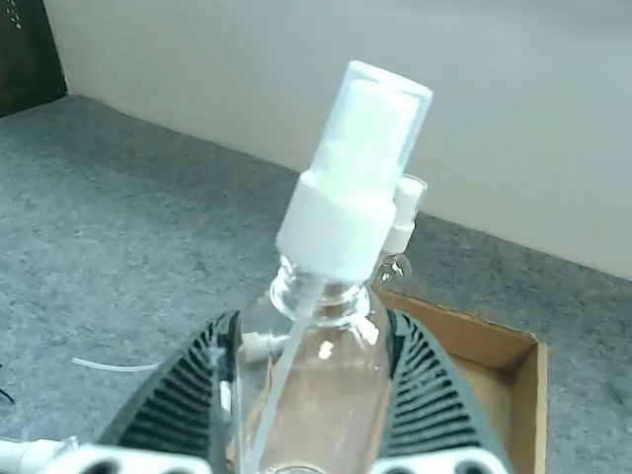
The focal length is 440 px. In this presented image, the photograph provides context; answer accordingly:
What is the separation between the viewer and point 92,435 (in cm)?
27.0

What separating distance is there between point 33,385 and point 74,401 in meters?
0.033

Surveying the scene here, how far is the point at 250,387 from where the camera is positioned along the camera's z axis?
0.108 meters

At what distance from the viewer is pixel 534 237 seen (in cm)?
44.0

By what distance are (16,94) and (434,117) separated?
57.2 cm

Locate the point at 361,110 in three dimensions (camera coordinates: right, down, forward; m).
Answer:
(0.007, -0.026, 0.092)

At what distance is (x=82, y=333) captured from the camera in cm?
33.1

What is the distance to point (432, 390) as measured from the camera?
0.299 feet

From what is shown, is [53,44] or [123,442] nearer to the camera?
[123,442]

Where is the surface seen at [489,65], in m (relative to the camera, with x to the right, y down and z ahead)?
(0.139, -0.148, 0.383)

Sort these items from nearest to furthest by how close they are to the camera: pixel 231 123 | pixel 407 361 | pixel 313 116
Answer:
pixel 407 361 < pixel 313 116 < pixel 231 123

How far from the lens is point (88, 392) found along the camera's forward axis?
0.293 metres

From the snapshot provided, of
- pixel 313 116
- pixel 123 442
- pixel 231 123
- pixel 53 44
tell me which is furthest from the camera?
pixel 53 44

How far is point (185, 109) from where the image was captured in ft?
1.906

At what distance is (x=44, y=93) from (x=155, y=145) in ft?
0.753

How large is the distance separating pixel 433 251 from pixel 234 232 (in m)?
0.194

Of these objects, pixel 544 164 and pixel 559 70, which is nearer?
pixel 559 70

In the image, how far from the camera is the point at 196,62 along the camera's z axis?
0.534 metres

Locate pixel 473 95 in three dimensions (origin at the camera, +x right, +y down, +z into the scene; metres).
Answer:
(0.132, -0.128, 0.402)

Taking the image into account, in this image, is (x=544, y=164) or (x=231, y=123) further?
(x=231, y=123)

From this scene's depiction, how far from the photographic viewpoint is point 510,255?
0.430m

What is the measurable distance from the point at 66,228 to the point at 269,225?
0.190 metres

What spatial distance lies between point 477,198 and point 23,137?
0.551 m
